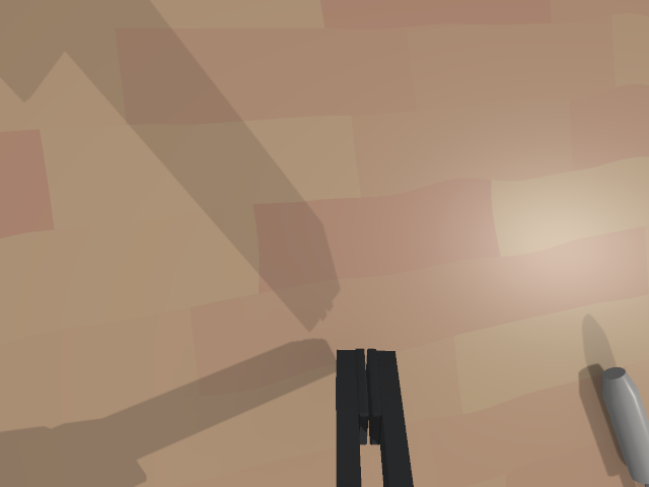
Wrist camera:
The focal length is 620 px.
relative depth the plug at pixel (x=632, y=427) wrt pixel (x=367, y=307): 26 mm
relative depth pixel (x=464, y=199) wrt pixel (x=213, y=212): 26 mm
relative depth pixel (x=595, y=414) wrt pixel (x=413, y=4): 33 mm
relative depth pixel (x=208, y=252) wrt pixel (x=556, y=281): -40 mm
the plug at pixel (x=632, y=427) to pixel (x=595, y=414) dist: 11 mm
